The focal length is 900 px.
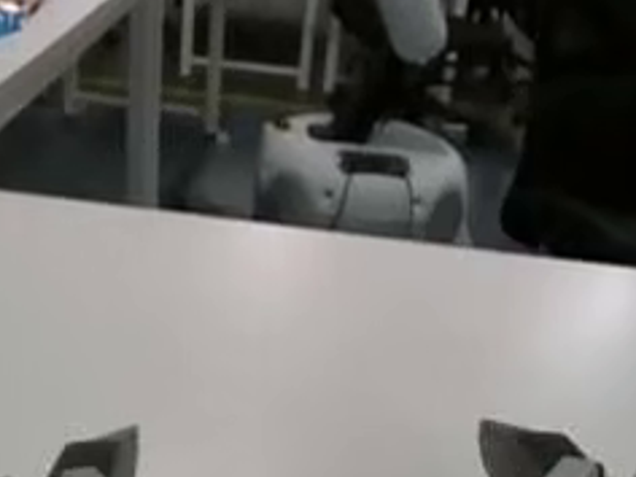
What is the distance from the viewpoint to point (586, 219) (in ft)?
3.507

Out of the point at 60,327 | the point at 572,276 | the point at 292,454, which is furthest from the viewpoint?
the point at 572,276

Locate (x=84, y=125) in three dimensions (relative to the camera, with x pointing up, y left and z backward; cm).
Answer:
(39.1, 81.9, -319.7)

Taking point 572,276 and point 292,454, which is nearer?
point 292,454

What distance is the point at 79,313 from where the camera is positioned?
47.5cm

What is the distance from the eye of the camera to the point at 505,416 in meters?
0.434

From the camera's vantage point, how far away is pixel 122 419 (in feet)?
1.305

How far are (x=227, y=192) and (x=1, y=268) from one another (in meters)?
2.295

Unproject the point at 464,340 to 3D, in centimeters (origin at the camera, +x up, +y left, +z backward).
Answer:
(-5.8, -8.2, -49.7)

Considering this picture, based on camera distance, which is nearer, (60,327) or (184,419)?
(184,419)

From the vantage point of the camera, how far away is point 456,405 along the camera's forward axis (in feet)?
1.443

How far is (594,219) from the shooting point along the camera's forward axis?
1064 millimetres

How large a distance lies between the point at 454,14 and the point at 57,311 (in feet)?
11.393

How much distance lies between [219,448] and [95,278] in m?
0.164

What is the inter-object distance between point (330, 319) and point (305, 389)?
72mm

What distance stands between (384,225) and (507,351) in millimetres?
1753

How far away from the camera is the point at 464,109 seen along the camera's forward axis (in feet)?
12.425

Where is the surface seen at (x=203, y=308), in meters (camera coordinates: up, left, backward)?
(-0.040, 0.064, -0.497)

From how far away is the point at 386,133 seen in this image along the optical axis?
99.00 inches

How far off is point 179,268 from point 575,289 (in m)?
0.253

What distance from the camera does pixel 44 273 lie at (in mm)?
511

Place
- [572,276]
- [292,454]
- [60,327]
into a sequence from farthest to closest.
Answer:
[572,276] → [60,327] → [292,454]
